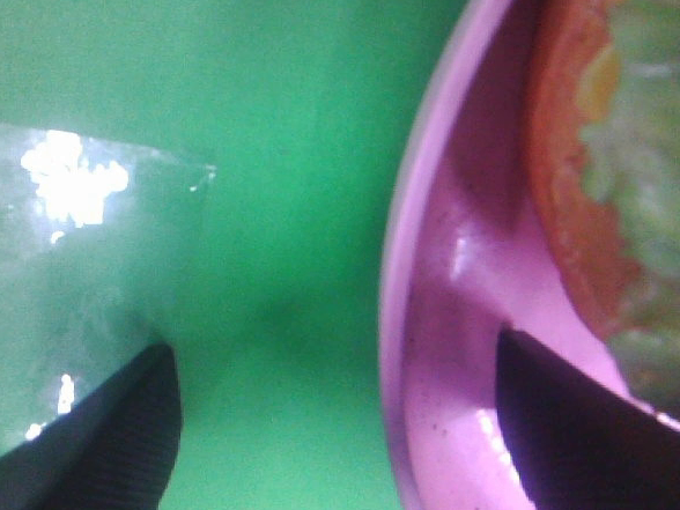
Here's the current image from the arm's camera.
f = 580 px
estimated depth of the point at (318, 54) - 9.8 cm
camera-to-pink plate at (421, 261) distance - 11.0 cm
the point at (511, 425) z distance from camera - 11.5 cm
shallower of the point at (255, 383) and the point at (39, 52) - the point at (39, 52)
the point at (405, 39) camera distance - 10.1 cm
